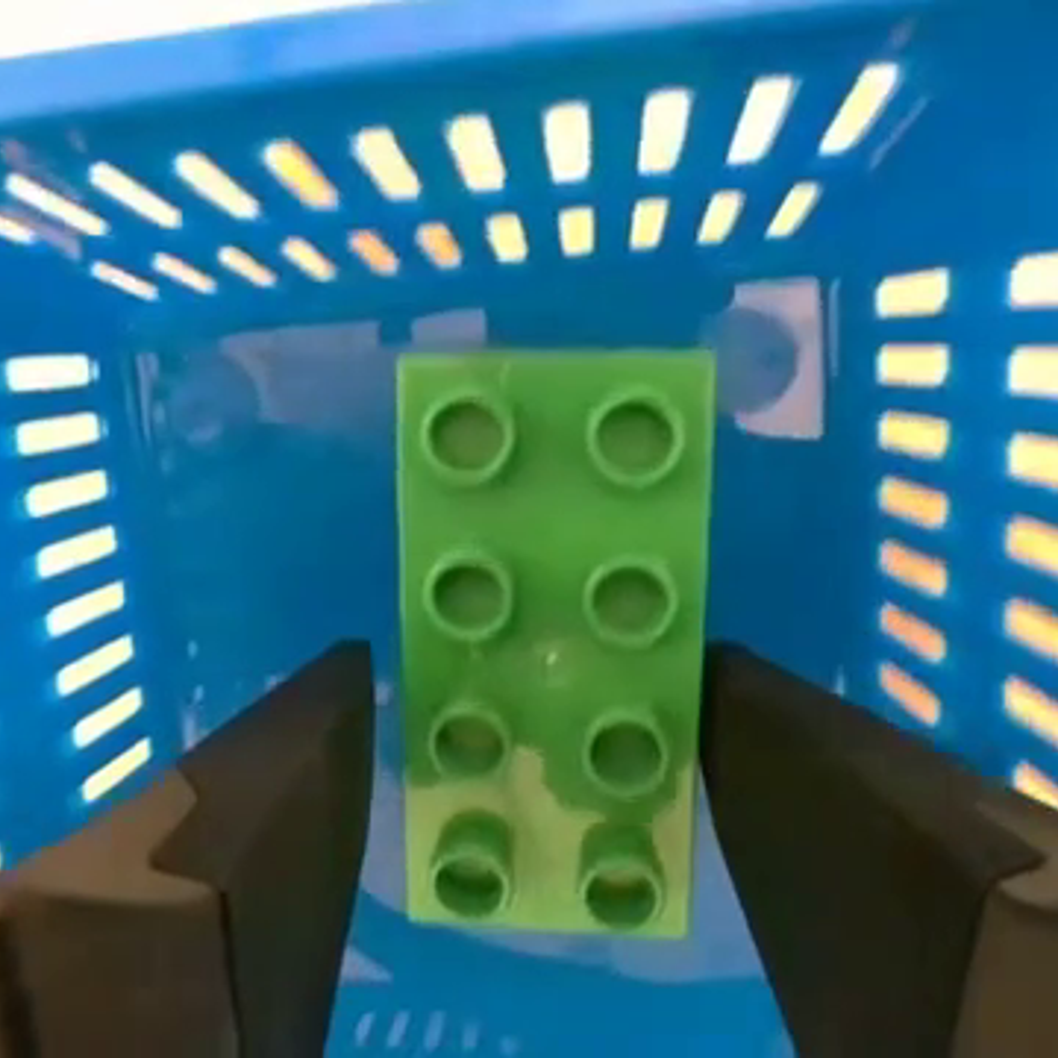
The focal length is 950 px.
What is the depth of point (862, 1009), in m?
0.073
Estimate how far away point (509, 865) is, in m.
0.106
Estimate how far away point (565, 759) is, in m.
0.105
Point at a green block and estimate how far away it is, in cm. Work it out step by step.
Location: (548, 633)
Endpoints: (555, 351), (555, 933)
Span in pixels = 933 - 351 = 582 px
Real span ≈ 6.5 cm
Distance = focal length × real span / span in pixels = 950 × 6.5 / 582 = 10.6 cm
